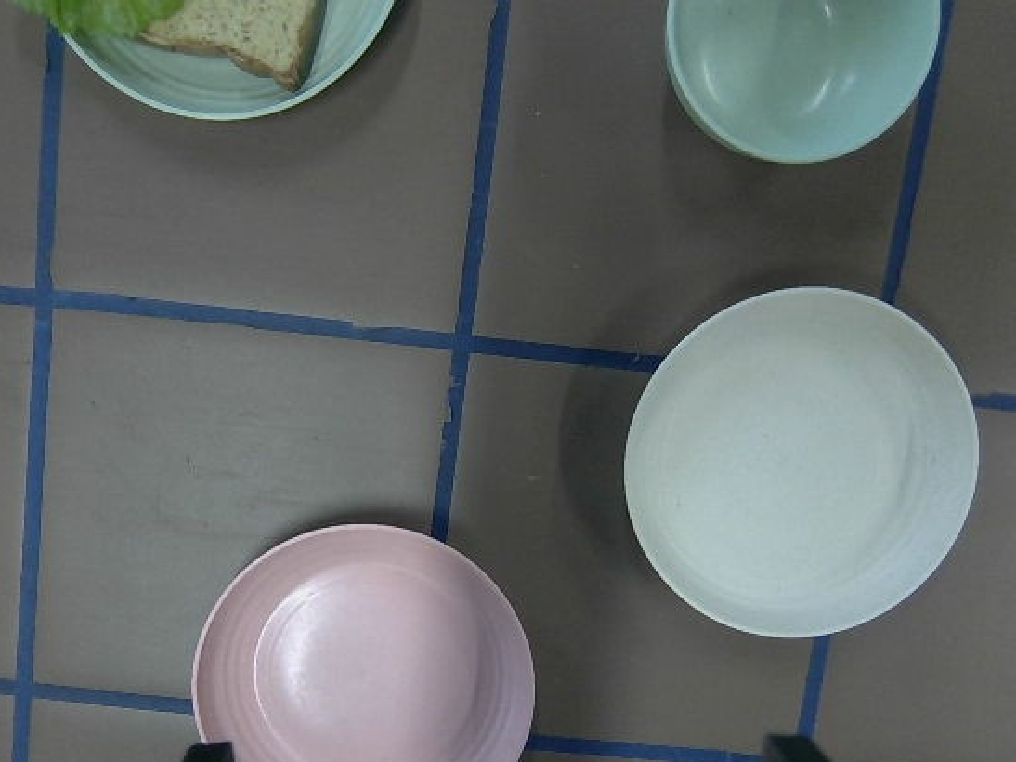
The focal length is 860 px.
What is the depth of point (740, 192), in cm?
49.3
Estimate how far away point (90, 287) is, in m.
0.50
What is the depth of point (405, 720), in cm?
53.7
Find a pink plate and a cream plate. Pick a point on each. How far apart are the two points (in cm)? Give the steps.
Pink plate: pixel (363, 684), depth ≈ 53.3 cm
Cream plate: pixel (801, 461), depth ≈ 51.0 cm
Offset in the image plane ≈ 29.5 cm
Depth offset = 53.3 - 51.0 = 2.3 cm
Straight-line distance = √(offset in the image plane² + depth offset²) = √(29.5² + 2.3²) = 29.6 cm
